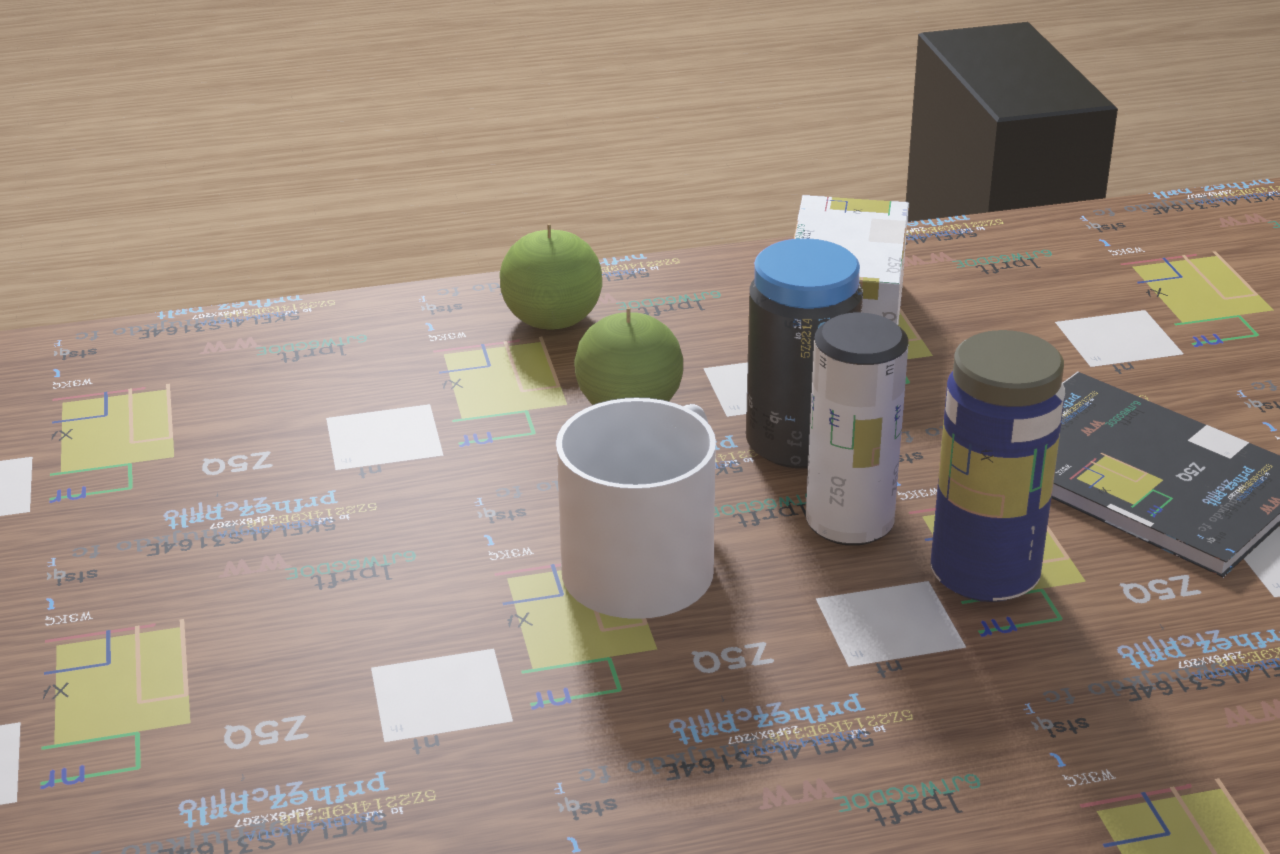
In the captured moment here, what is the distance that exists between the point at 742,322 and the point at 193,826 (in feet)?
1.863

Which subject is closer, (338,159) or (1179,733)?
(1179,733)

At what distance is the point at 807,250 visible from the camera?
119.2 centimetres

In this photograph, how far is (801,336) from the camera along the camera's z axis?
1170 mm

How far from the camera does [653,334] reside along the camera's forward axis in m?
1.248

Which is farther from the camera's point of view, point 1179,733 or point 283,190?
point 283,190

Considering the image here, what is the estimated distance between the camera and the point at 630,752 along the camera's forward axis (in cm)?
101.9

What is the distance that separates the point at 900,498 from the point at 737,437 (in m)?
0.119

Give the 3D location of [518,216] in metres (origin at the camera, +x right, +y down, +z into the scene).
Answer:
(-0.191, -0.332, 3.088)

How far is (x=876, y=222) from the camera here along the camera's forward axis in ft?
4.459

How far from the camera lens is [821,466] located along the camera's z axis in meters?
1.139

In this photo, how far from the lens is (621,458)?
1.151 m

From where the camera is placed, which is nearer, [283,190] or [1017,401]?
[1017,401]

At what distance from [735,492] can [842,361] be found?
151 mm

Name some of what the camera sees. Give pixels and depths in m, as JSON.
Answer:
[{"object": "jar", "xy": [997, 464], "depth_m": 1.059}, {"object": "can", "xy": [855, 427], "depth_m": 1.112}]

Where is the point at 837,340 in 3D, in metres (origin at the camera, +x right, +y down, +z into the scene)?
(0.111, -0.049, 1.101)

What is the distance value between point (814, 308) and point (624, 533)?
192 mm

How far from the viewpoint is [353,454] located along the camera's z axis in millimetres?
1248
